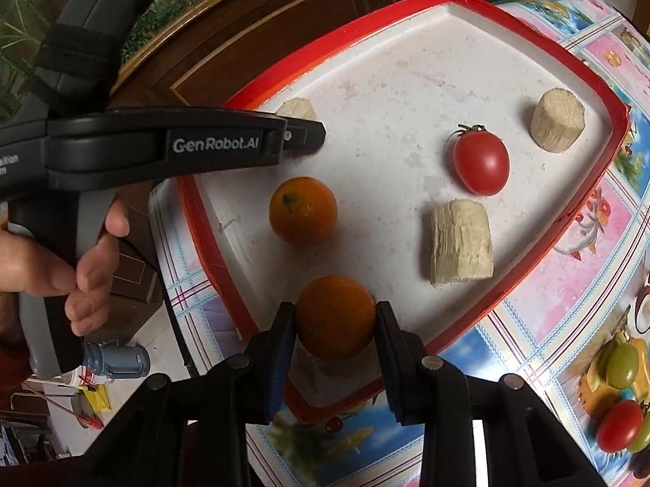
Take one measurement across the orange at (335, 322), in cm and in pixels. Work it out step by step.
Physical span: about 3.7 cm
Opposite edges: (335, 275), (335, 360)
Span in the image = 360 - 275 = 85 px
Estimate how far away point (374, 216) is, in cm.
14.6
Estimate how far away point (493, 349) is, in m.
0.113
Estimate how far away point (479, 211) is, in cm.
11.0
